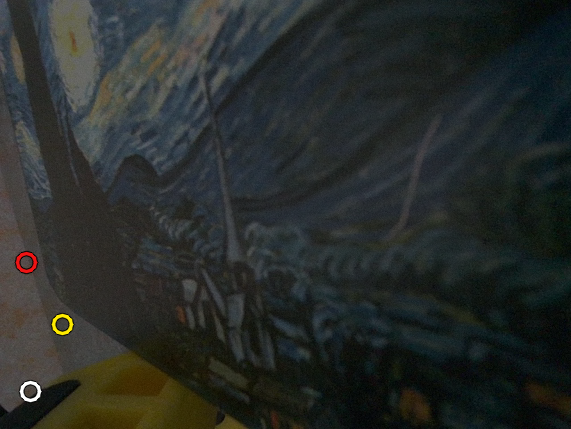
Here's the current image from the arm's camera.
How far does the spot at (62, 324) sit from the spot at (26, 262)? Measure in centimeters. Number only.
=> 21.8
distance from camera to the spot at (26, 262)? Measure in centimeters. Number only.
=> 58.7
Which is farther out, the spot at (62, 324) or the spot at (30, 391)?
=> spot at (30, 391)
